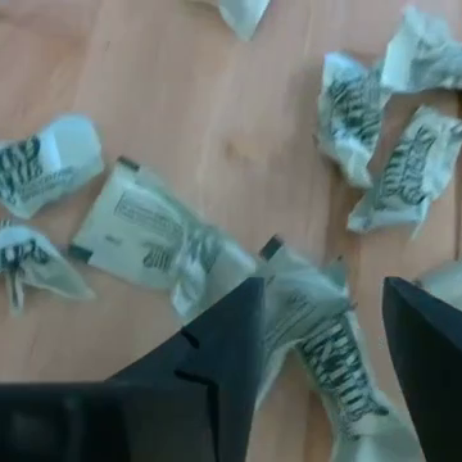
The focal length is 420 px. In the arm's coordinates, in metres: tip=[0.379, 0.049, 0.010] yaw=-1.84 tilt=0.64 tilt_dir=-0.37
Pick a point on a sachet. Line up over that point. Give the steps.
Sachet: at (316, 320)
Spot straight below the gripper: (327, 304)
Offset right in the image ≈ -0.003 m
Offset up in the image ≈ -0.005 m
Image right, in the arm's axes = (cos(yaw), sin(yaw)) = (cos(-1.84), sin(-1.84)) = (-0.266, -0.964)
Image up, in the arm's axes = (-sin(yaw), cos(yaw)) = (0.964, -0.266)
Move = offset right × image right + offset up × image up = -0.003 × (-0.266, -0.964) + (-0.005) × (0.964, -0.266) = (-0.004, 0.004) m
Target = tip + move = (0.379, 0.049) + (-0.004, 0.004) = (0.375, 0.053) m
Length of the move = √((-0.004)² + 0.004²) = 0.006 m
Already lined up (within 0.02 m)? 0.006 < 0.02, so yes
